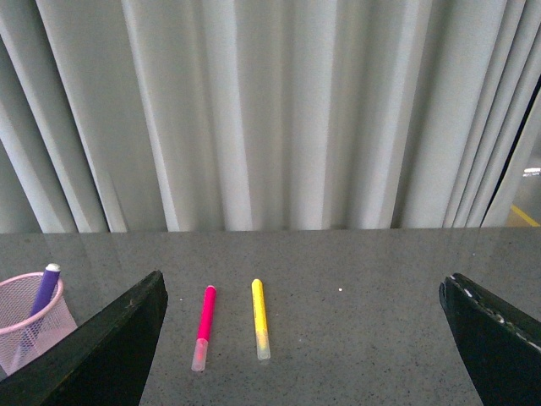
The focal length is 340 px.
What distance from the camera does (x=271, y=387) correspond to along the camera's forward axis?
0.376 m

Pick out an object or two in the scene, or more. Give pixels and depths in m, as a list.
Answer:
- pink pen (204, 325): 0.444 m

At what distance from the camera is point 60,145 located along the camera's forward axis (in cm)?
56.4

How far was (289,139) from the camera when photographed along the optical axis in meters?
0.631

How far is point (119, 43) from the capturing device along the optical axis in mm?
534

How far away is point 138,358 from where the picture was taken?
3.29 inches

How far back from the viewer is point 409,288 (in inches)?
20.18

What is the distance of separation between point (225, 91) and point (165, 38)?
0.118m

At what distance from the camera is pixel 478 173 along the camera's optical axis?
0.585 meters

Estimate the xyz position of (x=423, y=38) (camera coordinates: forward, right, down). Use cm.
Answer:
(47.8, 21.8, -24.2)

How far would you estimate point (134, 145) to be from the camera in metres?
0.630

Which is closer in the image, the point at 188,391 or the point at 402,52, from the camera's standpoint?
the point at 188,391

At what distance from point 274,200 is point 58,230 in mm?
436

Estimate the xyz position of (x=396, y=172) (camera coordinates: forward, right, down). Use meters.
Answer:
(0.598, 0.223, -0.061)

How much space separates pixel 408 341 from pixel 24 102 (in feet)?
2.211

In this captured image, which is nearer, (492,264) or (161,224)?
(492,264)

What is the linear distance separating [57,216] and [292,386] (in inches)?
21.41

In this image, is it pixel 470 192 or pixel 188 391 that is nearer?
pixel 188 391
